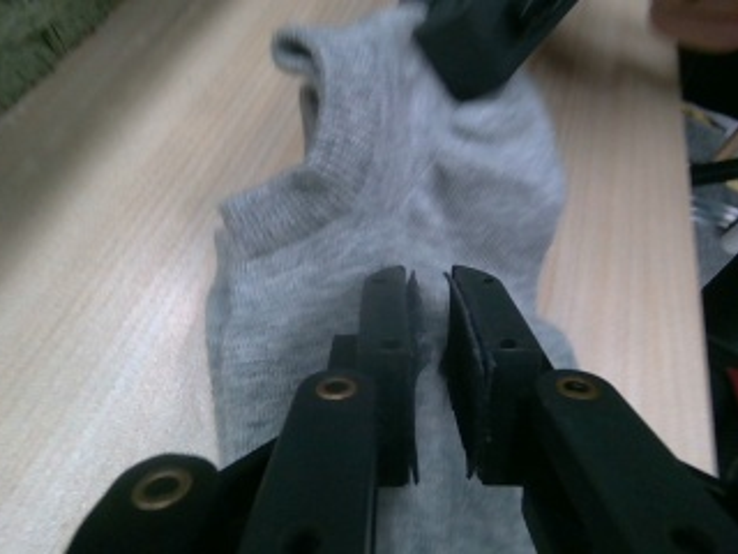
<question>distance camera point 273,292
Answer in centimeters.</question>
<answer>9.9 cm.</answer>
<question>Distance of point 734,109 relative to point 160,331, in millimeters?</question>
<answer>Roughly 1446 mm in a straight line.</answer>
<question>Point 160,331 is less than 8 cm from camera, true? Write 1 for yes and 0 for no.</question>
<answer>0</answer>
